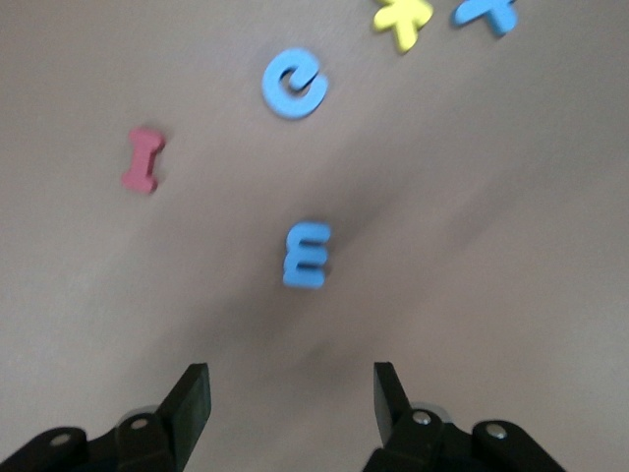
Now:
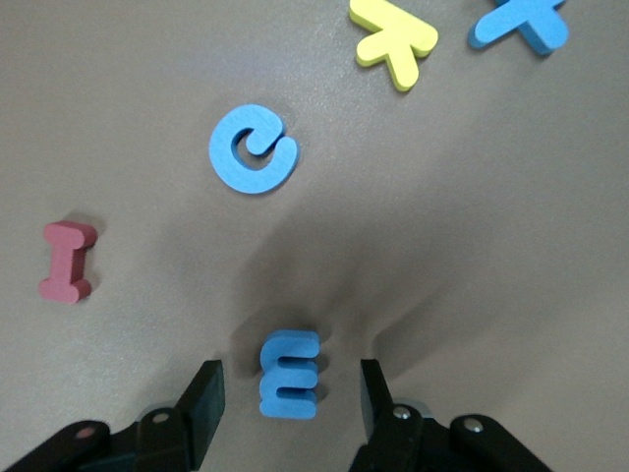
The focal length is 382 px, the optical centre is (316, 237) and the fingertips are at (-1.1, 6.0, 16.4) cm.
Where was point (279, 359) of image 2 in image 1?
[300, 242]
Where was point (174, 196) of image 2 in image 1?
[229, 115]
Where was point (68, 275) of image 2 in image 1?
[143, 170]
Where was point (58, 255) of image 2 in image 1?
[138, 153]
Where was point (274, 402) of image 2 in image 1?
[294, 274]
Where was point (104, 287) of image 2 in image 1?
[168, 183]
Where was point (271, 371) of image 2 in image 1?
[293, 251]
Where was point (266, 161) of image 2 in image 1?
[304, 93]
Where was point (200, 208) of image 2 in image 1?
[249, 126]
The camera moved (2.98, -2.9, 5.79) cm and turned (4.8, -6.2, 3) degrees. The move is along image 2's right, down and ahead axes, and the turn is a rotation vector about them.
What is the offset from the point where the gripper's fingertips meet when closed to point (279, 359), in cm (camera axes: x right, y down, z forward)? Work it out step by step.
Match in image 1: (300, 242)
Lens distortion: small
Without the rotation = (300, 242) rotated by (-4.8, 6.2, -3) degrees = (343, 274)
Shift in y = 274 - 359 = -85 px
Pixels from centre = 274 - 237 = 37 px
Depth = (focal length * move down - pixels from centre * move ahead) / shift = (382 * (-2.9) - 37 * 5.79) / (-85) = (-1107.8 - 214.23) / (-85) = -1322.03 / (-85) = 15.6 cm
Right of the camera = (x - centre x) * depth / focal length = (279 - 316) * 15.6 / 382 = -1.5 cm
Down from the camera = (y - centre y) * depth / focal length = (359 - 237) * 15.6 / 382 = 5.0 cm
From the fingertips = (right, down, depth) - fingertips = (-1.5, 5.0, 15.6) - (-1.1, 6.0, 16.4) = (-0.4, -1.0, -0.8) cm
If I closed now, would that point be between the fingertips? maybe
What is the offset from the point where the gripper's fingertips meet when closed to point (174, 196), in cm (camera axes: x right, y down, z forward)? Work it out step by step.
Match in image 1: (229, 115)
Lens distortion: small
Without the rotation = (229, 115) rotated by (-4.8, 6.2, -3) degrees = (268, 155)
Shift in x = 268 - 174 = 94 px
Pixels from centre = 268 - 316 = -48 px
Depth = (focal length * move right - pixels from centre * move ahead) / shift = (382 * 2.98 - (-48) * 5.79) / 94 = (1138.36 - (-277.92)) / 94 = 1416.28 / 94 = 15.1 cm
Right of the camera = (x - centre x) * depth / focal length = (174 - 316) * 15.1 / 382 = -5.6 cm
Down from the camera = (y - centre y) * depth / focal length = (196 - 237) * 15.1 / 382 = -1.6 cm
From the fingertips = (right, down, depth) - fingertips = (-5.6, -1.6, 15.1) - (-1.1, 6.0, 16.4) = (-4.5, -7.6, -1.3) cm
If I closed now, would that point be between the fingertips? no
